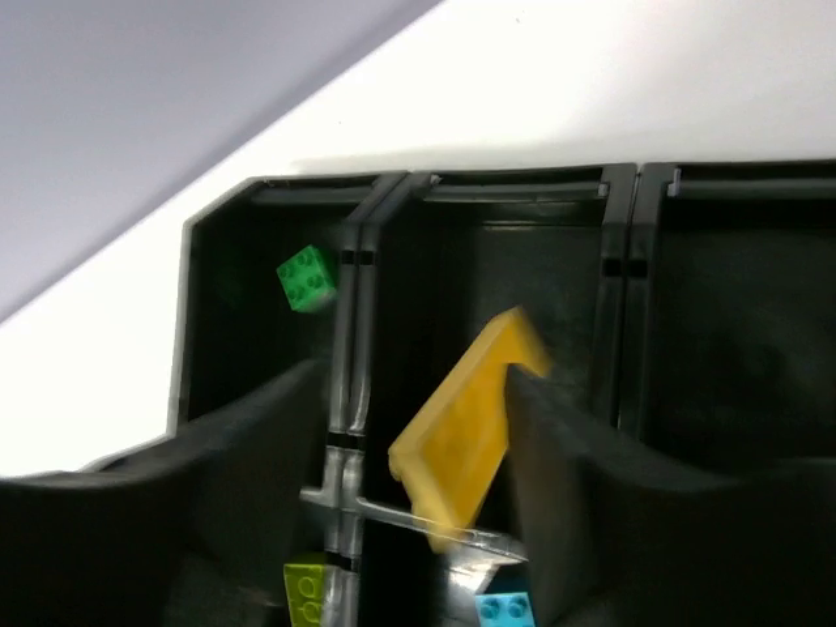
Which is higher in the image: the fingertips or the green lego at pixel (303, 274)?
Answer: The green lego at pixel (303, 274)
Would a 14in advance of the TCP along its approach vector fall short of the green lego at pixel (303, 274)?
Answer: No
